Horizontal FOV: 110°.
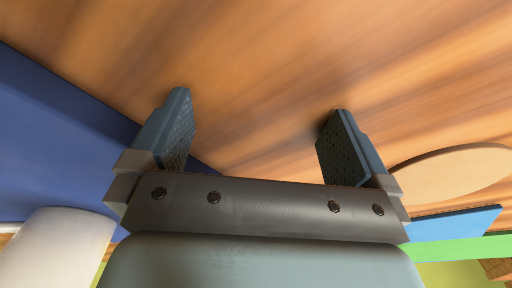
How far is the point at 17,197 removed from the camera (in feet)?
0.588

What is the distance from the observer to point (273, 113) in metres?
0.128

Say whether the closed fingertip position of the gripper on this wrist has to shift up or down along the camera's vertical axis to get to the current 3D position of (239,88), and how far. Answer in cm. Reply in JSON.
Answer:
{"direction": "up", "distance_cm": 1.7}

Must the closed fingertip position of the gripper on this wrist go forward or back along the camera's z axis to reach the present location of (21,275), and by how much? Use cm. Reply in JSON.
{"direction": "forward", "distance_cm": 2.1}

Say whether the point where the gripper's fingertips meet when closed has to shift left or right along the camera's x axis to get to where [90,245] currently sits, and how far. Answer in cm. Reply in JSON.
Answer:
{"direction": "left", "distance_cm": 17.6}

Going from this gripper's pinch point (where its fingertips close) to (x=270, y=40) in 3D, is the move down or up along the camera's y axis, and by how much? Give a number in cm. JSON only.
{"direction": "up", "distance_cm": 3.5}

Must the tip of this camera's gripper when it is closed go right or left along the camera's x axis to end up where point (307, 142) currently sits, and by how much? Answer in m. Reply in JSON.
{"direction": "right", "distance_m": 0.039}

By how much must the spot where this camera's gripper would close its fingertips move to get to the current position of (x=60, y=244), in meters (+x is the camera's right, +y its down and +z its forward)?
(-0.189, 0.112, 0.042)

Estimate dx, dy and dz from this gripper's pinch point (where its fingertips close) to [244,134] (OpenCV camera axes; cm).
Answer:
(-1.3, 1.0, 1.5)

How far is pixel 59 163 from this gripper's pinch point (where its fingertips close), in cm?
15.0

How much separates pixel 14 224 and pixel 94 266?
0.086 m

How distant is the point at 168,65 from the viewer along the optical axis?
0.336 feet

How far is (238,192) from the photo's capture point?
6.4 cm

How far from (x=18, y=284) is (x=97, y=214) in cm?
6.7

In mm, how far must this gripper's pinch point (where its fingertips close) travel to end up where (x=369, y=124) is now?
81

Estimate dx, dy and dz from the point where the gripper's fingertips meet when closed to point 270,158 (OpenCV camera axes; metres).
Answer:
(0.010, 0.031, 0.039)

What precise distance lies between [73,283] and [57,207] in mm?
75

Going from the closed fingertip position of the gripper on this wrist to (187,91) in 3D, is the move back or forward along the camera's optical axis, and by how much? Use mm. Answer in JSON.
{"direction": "back", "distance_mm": 22}

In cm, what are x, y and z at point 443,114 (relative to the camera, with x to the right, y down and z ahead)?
(13.1, -2.1, 12.7)

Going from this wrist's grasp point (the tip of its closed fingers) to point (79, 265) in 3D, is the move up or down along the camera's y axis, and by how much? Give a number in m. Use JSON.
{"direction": "down", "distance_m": 0.136}
